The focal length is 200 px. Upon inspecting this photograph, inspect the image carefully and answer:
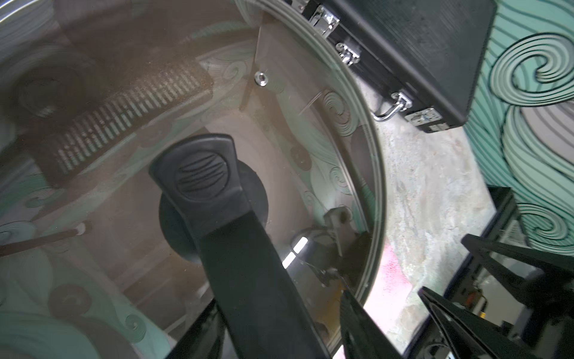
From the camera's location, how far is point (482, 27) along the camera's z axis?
0.986ft

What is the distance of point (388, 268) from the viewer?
0.321m

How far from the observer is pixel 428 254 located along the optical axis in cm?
35.5

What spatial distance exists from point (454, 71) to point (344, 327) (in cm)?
35.2

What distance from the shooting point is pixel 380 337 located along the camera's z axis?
6.2 centimetres

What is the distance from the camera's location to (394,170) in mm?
323

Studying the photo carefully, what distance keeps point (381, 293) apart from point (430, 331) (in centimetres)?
13.3

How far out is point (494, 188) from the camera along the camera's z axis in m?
0.459

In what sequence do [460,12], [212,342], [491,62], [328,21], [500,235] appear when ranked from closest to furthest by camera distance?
[212,342]
[328,21]
[460,12]
[491,62]
[500,235]

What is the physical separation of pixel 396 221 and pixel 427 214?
0.074m

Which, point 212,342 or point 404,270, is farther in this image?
point 404,270

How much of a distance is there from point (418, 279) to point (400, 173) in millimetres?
176

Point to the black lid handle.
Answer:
(218,186)

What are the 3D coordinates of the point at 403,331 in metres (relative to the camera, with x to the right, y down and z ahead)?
(0.200, 0.232, 0.334)

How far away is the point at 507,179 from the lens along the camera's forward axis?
44.8 cm

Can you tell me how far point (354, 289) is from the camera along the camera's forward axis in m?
0.192

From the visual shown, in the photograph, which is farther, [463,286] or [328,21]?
[463,286]

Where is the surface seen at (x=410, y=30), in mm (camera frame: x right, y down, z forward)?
(156, -175, 247)
